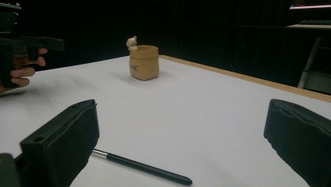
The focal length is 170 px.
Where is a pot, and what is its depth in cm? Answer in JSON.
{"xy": [144, 62], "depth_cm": 42.2}
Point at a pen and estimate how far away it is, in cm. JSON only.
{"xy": [140, 166], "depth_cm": 18.7}
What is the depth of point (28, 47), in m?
0.358
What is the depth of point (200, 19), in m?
1.548
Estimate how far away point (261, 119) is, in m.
0.280
